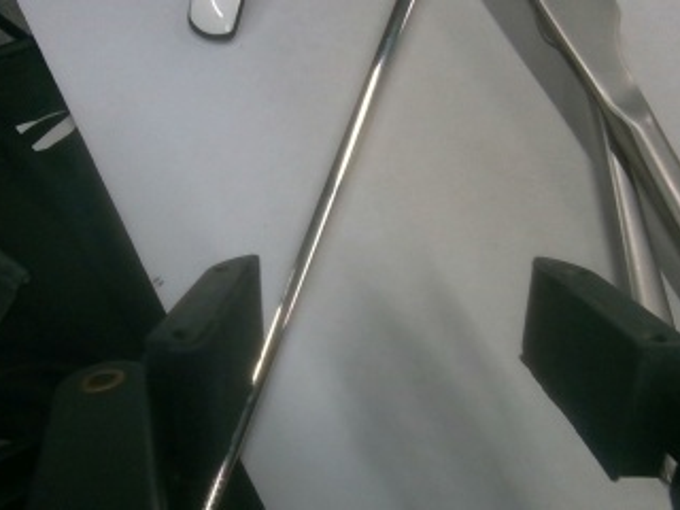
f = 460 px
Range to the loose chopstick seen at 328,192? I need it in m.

0.144 metres

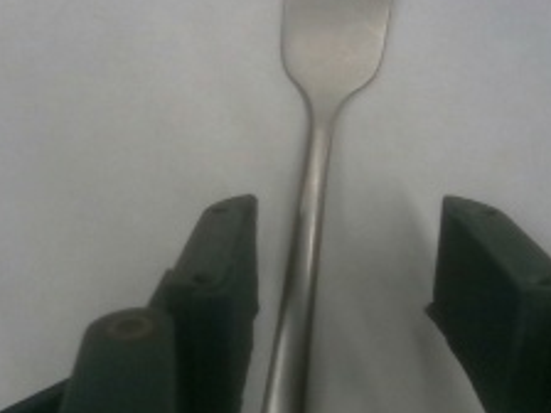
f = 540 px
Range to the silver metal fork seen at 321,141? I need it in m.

0.120 metres

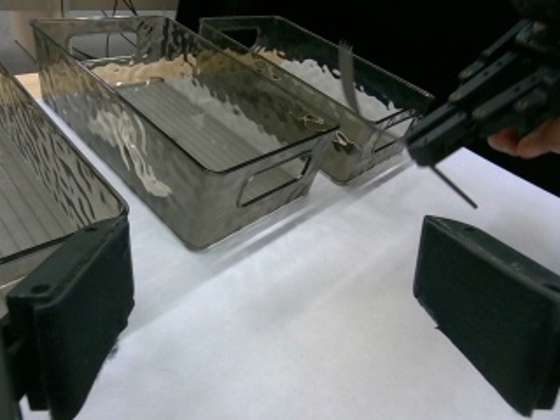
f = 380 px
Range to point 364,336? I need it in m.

0.269 metres

